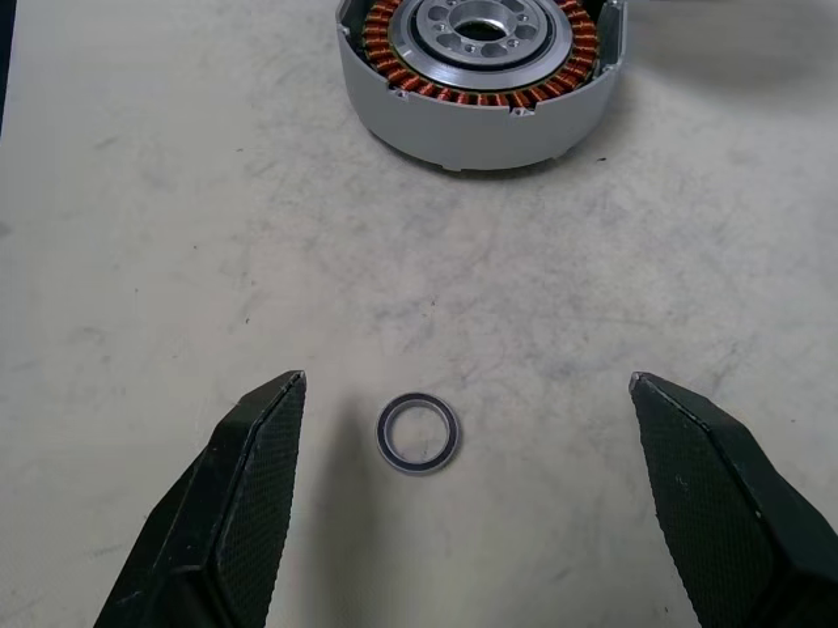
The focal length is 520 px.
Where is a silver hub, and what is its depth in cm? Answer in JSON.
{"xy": [466, 45], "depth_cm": 15.3}
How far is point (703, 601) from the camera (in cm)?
7.4
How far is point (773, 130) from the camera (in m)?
0.169
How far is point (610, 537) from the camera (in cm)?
11.0
